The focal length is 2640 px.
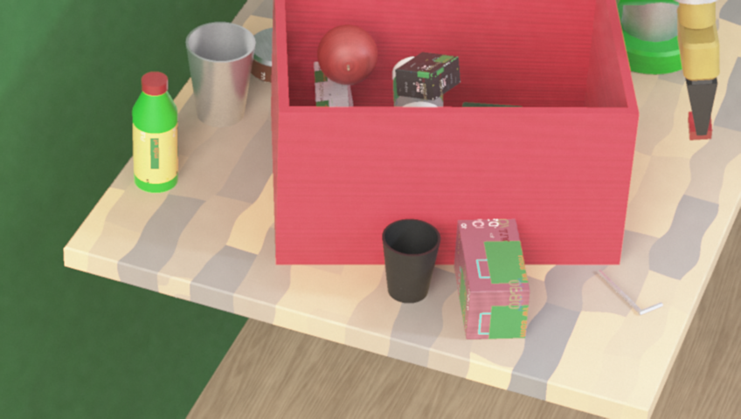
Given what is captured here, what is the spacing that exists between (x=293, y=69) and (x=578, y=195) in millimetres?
430

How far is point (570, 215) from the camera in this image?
9.893 feet

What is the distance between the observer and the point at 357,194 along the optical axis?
9.780 feet

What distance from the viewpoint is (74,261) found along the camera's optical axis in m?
3.058

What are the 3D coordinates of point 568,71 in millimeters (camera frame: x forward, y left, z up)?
(3245, -244, 170)

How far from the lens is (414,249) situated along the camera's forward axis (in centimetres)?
300.9

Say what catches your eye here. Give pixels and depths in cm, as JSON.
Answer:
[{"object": "cup", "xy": [220, 72], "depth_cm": 317.4}, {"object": "box", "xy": [491, 279], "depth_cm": 292.6}]

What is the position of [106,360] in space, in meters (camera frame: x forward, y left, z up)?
(3.650, 0.366, -0.210)

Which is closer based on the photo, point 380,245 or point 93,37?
point 380,245

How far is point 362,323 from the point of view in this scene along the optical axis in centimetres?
296.8

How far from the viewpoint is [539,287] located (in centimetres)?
302.9

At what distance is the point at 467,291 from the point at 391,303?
0.359 ft

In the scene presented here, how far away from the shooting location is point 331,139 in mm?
2930

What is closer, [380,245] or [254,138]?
[380,245]

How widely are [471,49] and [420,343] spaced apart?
17.50 inches

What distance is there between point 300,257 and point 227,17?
0.816m

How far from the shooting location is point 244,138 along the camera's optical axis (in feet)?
10.581
